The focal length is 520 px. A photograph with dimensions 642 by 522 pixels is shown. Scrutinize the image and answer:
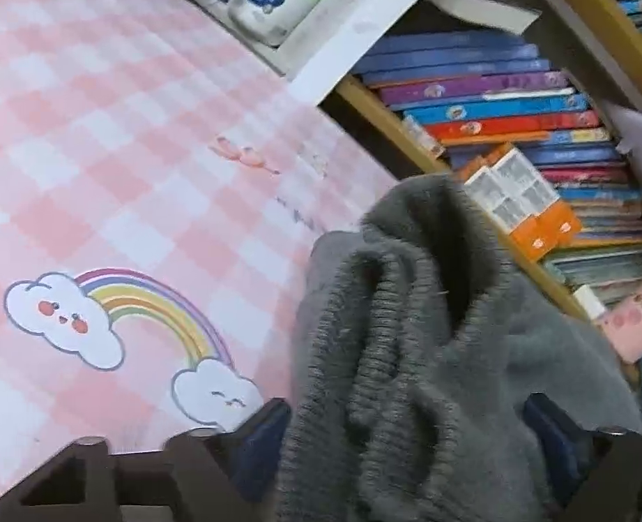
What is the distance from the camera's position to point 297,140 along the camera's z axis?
430 millimetres

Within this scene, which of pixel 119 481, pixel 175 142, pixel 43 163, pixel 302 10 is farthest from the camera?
pixel 302 10

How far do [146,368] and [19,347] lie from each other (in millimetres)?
44

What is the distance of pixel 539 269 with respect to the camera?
24.60 inches

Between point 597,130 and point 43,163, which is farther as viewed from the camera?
point 597,130

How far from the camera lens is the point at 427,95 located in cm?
61.2

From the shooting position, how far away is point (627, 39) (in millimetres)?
488

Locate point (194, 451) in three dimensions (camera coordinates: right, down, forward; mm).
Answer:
(-24, 35, 91)

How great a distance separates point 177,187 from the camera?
0.249 m

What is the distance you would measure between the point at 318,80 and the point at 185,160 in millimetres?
307

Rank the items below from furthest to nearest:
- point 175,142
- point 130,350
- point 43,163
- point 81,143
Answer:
point 175,142, point 81,143, point 43,163, point 130,350

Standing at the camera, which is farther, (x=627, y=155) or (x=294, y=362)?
(x=627, y=155)

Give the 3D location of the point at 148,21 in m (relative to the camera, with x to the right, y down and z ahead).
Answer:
(-0.148, -0.194, 0.380)

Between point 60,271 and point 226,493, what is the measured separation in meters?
0.117

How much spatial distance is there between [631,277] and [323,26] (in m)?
0.561

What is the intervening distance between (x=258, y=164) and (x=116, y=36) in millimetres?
140

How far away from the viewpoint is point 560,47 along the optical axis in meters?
0.624

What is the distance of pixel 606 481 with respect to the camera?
6.8cm

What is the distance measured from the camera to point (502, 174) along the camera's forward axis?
58.6 centimetres

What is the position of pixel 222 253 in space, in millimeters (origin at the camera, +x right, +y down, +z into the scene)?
(-46, -4, 238)

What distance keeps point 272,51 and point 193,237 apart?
436 millimetres

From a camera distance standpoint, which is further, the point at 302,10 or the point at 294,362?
the point at 302,10

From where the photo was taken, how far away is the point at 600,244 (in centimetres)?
65.9
